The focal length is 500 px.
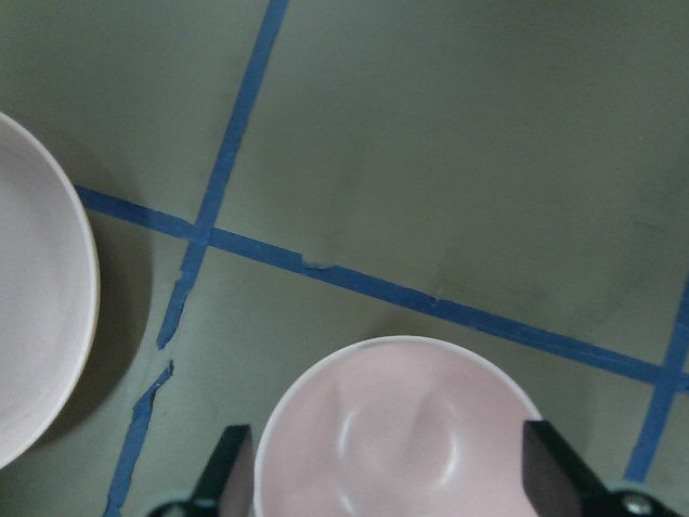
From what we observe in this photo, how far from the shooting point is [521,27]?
0.251m

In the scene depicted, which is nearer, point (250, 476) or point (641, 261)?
point (250, 476)

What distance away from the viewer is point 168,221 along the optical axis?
0.854 feet

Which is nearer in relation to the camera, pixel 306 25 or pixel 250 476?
pixel 250 476

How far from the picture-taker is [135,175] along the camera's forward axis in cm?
26.3

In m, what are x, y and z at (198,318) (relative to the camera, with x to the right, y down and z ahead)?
(-0.074, 0.030, 0.257)

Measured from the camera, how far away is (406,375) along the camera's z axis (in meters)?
0.239

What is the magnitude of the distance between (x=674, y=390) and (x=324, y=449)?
0.557 ft

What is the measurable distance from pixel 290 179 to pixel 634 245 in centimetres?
17.2

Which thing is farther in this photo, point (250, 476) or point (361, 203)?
point (361, 203)

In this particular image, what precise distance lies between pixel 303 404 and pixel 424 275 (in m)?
0.085

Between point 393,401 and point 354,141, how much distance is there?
131 millimetres

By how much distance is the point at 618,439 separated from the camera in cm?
24.0

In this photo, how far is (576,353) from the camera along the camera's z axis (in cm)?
24.3

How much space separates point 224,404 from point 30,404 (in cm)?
9.7

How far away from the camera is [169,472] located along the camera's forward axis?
25.5 centimetres

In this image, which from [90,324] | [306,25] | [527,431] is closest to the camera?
[527,431]

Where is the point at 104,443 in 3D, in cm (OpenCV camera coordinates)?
(-12.3, 9.5, 25.8)

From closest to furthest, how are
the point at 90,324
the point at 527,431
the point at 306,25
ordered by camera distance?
the point at 527,431, the point at 90,324, the point at 306,25

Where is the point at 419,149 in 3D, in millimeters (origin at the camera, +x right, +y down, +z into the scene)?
(38, -55, 252)

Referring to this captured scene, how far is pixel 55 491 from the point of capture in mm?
259

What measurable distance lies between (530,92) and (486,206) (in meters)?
0.061

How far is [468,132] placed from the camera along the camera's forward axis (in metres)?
0.251
